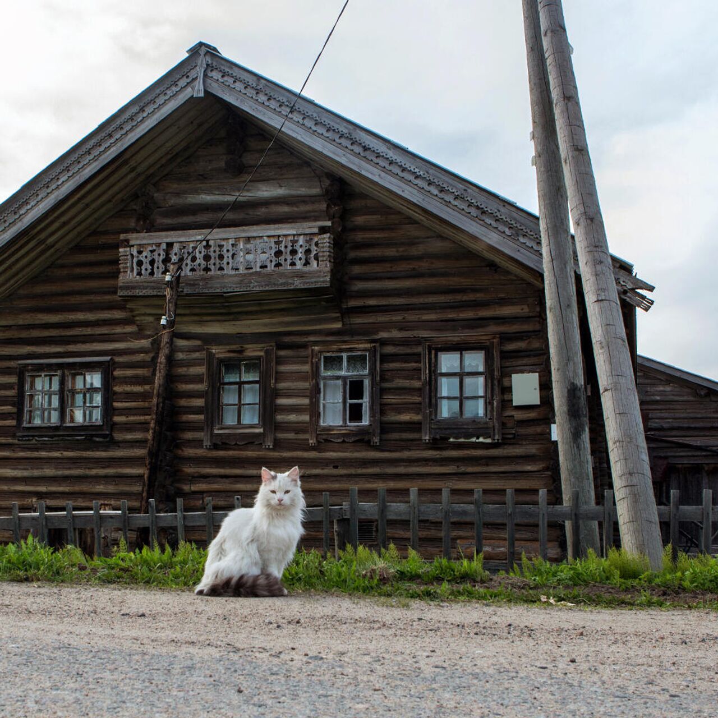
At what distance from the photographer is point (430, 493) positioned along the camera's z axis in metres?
14.1

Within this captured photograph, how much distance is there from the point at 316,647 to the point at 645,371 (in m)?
19.0

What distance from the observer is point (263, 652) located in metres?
5.32

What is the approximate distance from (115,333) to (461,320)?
6.36 metres

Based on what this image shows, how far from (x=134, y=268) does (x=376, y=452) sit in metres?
5.27

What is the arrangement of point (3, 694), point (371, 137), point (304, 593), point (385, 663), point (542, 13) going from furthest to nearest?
point (371, 137) → point (542, 13) → point (304, 593) → point (385, 663) → point (3, 694)

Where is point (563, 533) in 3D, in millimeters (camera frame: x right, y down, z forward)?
(3081, 2633, 13344)

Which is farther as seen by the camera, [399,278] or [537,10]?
[399,278]

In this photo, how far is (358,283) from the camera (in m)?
14.8

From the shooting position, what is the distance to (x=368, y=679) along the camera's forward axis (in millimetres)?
4633

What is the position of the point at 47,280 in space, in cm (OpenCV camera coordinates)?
(-584, -147, 1659)

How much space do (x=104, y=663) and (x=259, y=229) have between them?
1047 cm

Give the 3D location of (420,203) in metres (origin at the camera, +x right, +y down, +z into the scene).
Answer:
(0.94, -2.38, 13.57)

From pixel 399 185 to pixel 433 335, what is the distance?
2.45 metres

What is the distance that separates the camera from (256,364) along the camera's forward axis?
15.4 m

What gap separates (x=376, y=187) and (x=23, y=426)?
789 cm

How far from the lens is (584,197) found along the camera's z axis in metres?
9.38

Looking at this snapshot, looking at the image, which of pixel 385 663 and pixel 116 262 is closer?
pixel 385 663

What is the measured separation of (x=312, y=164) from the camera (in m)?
15.3

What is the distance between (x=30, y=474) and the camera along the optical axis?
53.4 feet

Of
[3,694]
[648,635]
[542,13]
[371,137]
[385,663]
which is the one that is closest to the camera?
[3,694]

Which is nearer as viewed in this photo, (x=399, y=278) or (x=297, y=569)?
(x=297, y=569)

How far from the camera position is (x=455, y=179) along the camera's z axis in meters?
13.5
